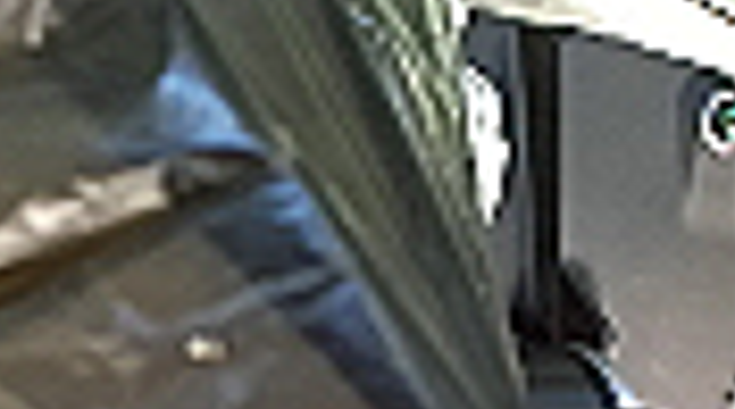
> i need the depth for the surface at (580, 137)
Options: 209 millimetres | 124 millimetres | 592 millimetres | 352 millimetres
592 millimetres
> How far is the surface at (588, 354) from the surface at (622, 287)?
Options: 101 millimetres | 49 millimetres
101 millimetres
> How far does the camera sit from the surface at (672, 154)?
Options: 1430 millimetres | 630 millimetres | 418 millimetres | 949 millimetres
630 millimetres
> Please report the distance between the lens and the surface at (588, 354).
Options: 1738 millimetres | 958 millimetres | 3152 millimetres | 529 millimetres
529 millimetres
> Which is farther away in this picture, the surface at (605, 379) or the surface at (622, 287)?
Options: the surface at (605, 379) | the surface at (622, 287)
the surface at (622, 287)
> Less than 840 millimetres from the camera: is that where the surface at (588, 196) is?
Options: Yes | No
Yes
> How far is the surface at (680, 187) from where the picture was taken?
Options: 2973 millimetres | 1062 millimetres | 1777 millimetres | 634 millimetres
634 millimetres
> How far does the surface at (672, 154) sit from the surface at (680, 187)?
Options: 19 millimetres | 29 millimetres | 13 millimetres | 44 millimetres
29 millimetres
